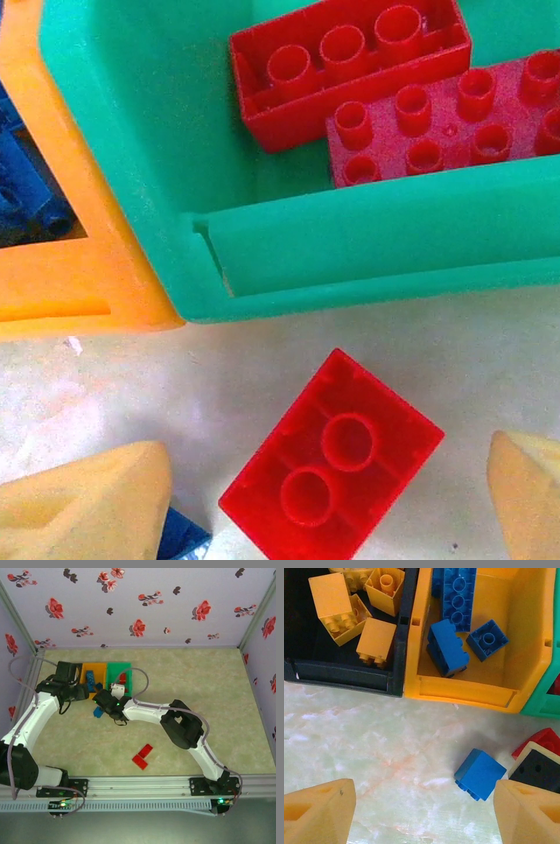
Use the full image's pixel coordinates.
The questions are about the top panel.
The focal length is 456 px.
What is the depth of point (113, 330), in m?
0.120
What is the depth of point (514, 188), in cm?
8.7
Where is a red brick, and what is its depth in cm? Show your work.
Location: (330, 459)
Edges: (273, 430), (384, 515)
Apparent size = √((384 - 273)² + (515 - 430)²) = 140 px
Real size ≈ 3.2 cm
Distance from the camera = focal length · real size / apparent size = 456 · 3.2 / 140 = 10.4 cm
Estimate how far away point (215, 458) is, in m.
0.136
